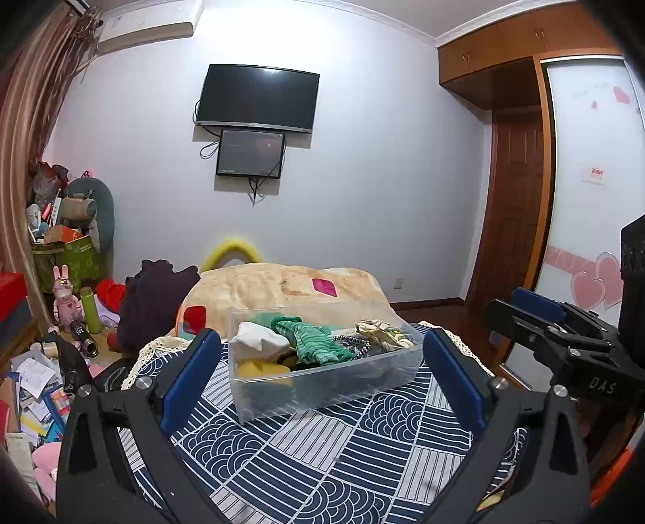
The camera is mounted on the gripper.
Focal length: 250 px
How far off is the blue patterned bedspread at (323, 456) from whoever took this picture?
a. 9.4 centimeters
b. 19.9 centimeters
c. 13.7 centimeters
b.
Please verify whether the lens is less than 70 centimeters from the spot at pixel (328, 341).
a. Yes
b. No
a.
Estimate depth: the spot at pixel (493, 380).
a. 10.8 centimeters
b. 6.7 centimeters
b.
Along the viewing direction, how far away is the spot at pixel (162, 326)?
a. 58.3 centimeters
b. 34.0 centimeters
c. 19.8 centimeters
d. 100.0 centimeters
a.
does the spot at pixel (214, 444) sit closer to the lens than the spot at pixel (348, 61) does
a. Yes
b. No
a.
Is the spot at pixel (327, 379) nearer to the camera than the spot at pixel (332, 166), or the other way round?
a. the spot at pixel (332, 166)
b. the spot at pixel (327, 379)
b.
